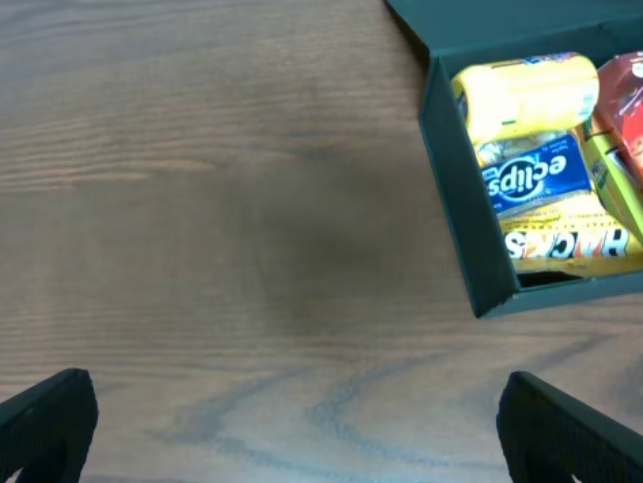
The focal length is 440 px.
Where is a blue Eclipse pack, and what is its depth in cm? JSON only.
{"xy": [536, 178], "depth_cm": 31.3}
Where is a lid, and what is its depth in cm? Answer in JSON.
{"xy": [454, 19], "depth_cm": 34.8}
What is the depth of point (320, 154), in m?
0.39
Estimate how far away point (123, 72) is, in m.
0.45
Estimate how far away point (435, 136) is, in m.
0.35
